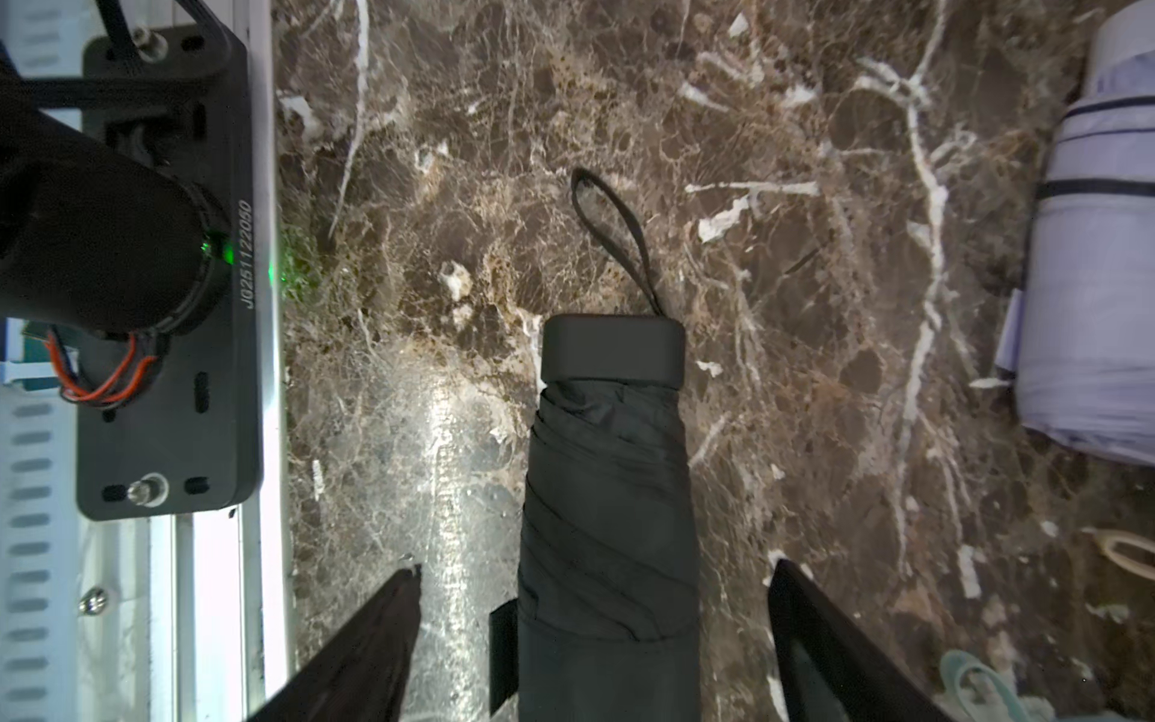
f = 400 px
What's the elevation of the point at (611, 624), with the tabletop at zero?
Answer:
Approx. 3.3cm.
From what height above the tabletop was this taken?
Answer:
Approx. 17.1cm.
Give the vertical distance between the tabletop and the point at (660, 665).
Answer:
Approx. 3.5cm.
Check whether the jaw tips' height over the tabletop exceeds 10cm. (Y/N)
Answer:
N.
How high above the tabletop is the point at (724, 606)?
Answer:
Approx. 0.0cm.
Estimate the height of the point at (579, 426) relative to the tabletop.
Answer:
Approx. 2.8cm.
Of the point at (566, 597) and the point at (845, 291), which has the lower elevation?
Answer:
The point at (845, 291).
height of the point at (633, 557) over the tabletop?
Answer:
Approx. 3.3cm.
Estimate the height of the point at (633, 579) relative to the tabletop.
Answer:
Approx. 3.3cm.
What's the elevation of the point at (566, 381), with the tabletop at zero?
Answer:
Approx. 2.6cm.
